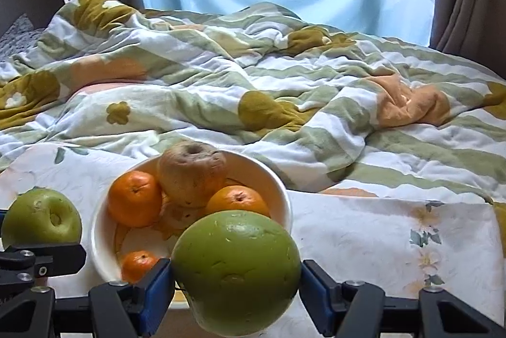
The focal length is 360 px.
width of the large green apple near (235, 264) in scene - 42 mm
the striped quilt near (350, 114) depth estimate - 712 mm
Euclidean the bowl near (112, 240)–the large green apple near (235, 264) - 262 mm
